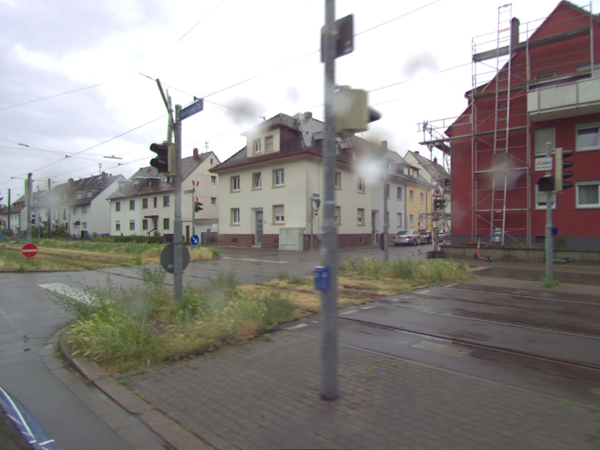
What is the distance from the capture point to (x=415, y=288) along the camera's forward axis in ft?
31.5

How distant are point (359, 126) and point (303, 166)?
77.8 ft

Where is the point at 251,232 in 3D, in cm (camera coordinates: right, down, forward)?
(-394, 58, 3103)

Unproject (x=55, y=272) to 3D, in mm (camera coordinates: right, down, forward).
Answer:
(-9123, 1710, 14291)

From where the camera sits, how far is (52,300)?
26.5 ft

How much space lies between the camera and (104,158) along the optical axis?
115 ft

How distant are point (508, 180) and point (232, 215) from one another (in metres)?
21.8

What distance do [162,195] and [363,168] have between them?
27.9 meters

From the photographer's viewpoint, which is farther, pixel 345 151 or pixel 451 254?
pixel 345 151

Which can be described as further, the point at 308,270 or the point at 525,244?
the point at 525,244

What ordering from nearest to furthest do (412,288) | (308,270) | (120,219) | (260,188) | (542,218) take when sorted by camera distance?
1. (412,288)
2. (308,270)
3. (542,218)
4. (260,188)
5. (120,219)

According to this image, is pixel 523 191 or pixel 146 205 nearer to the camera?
pixel 523 191

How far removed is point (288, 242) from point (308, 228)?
5.85 ft

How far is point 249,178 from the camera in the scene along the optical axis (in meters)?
31.1

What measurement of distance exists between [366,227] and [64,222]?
65.4 metres

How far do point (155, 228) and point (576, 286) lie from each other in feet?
158

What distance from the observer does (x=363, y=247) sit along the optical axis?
3267 cm

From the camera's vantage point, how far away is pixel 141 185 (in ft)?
177

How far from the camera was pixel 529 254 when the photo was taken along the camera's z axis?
55.1ft

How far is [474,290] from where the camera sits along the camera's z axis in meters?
9.07

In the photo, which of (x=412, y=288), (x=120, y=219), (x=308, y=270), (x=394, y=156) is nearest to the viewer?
(x=412, y=288)

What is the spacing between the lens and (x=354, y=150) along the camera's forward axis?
33287 millimetres

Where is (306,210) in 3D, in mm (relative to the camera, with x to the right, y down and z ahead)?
(460, -974, 26731)
